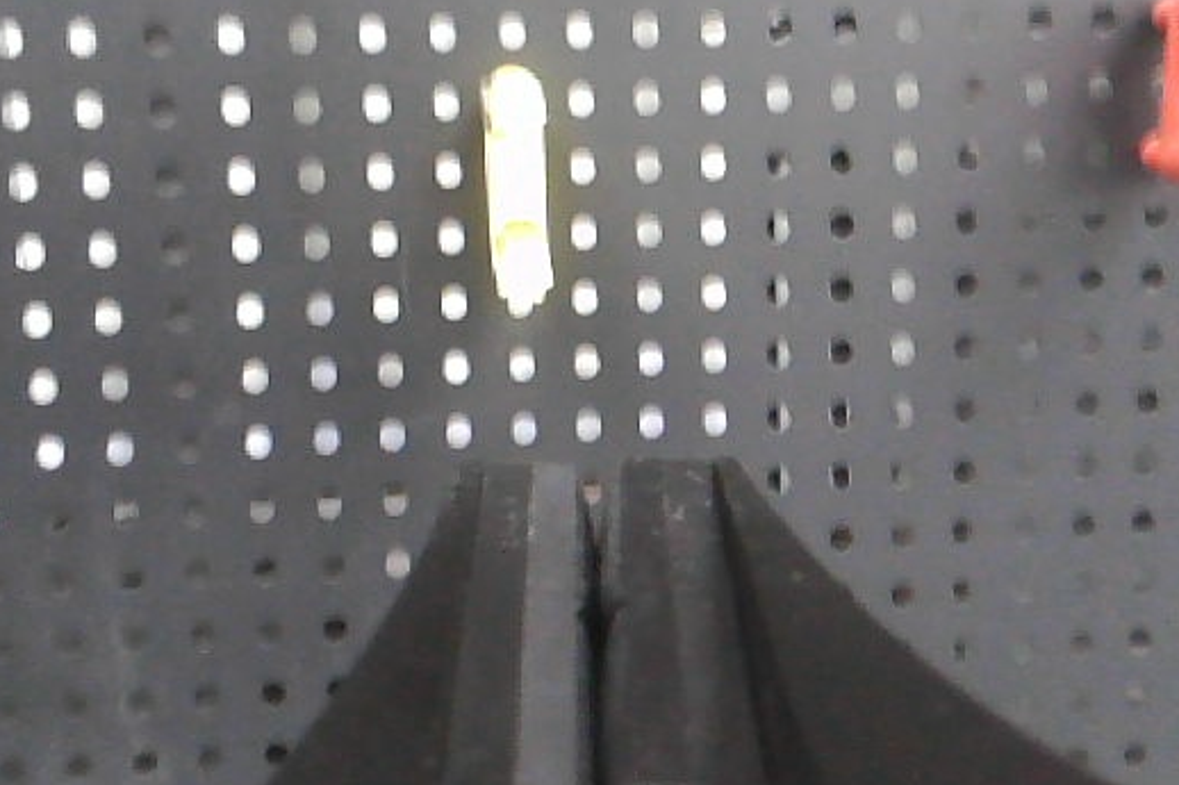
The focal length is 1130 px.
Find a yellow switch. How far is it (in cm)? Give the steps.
Pixel: (513, 92)
Edges: (512, 66), (522, 317)
Size in pixels = sqrt((522 - 512)^2 + (317 - 66)^2) = 251 px
Actual size: about 6.0 cm
Depth = focal length * actual size / size in pixels = 1130 * 6.0 / 251 = 27.0 cm
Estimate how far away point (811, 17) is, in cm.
27.1
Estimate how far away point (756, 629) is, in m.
0.081
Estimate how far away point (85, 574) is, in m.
0.275
